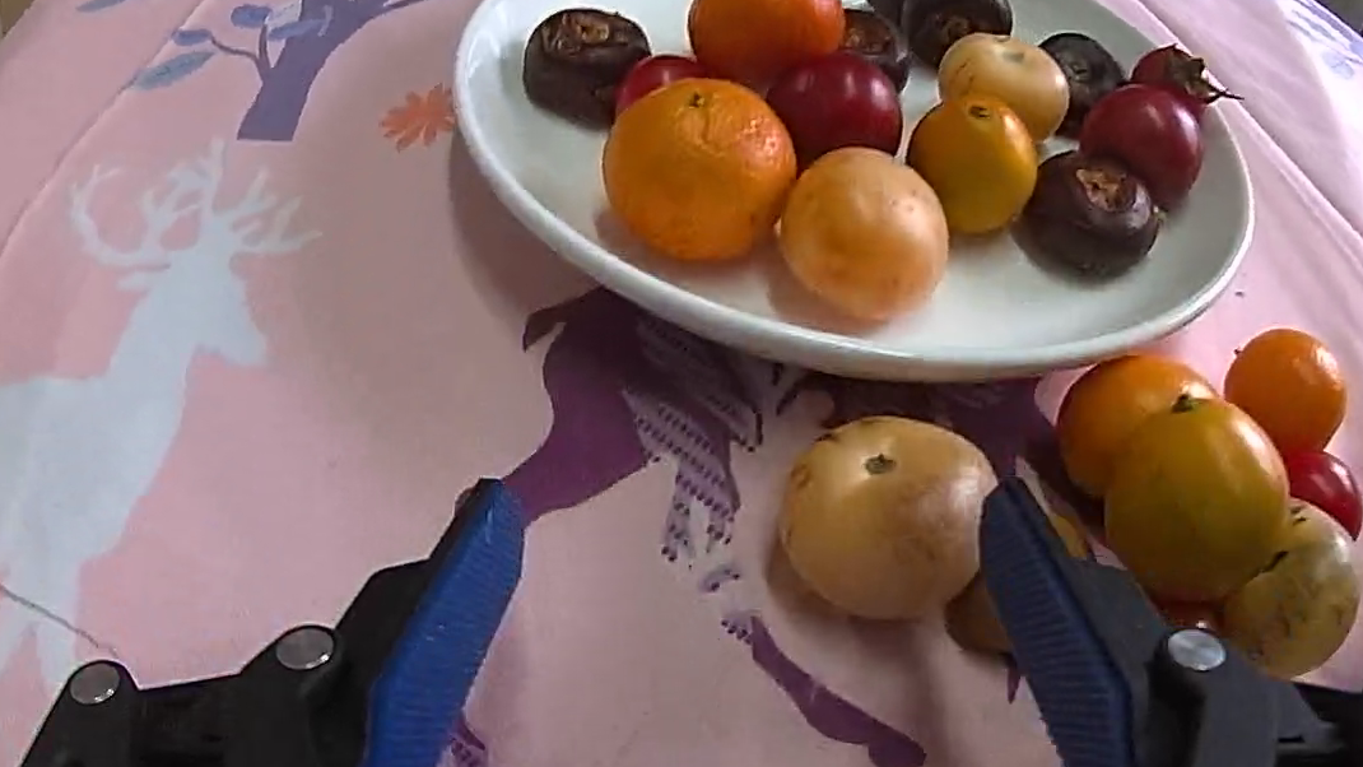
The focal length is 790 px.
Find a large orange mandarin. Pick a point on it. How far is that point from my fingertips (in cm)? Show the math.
Where the fingertips would meet: at (748, 500), depth ≈ 13.1 cm
Large orange mandarin: at (699, 166), depth ≈ 17.6 cm
Forward = object depth - fingertip depth = 17.6 - 13.1 = 4.5 cm
Right of the fingertips ≈ -1.1 cm
Down from the fingertips ≈ -6.4 cm
Distance = √(forward² + right² + down²) = √(4.5² + (-1.1)² + (-6.4)²) = 7.9 cm
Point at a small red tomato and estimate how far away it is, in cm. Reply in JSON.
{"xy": [1139, 125], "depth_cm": 21.5}
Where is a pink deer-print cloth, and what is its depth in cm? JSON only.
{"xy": [190, 321], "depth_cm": 17.6}
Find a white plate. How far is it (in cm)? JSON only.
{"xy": [998, 315], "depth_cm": 19.9}
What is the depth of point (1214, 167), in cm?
22.4
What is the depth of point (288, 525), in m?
0.144
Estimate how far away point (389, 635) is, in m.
0.076
